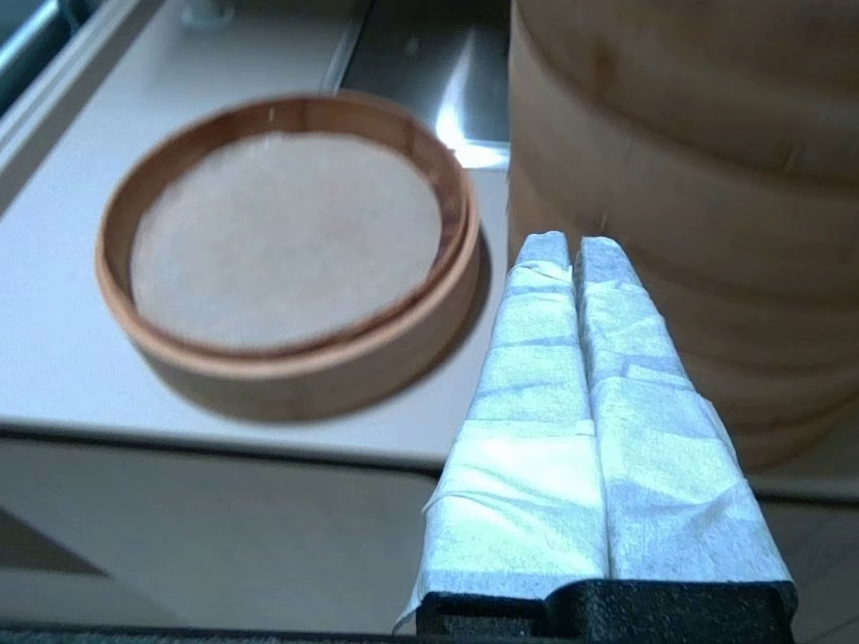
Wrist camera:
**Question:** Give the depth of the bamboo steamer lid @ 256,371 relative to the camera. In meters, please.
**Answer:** That's 0.409 meters.

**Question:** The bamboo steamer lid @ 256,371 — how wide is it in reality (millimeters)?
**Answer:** Around 250 millimeters, I'd say.

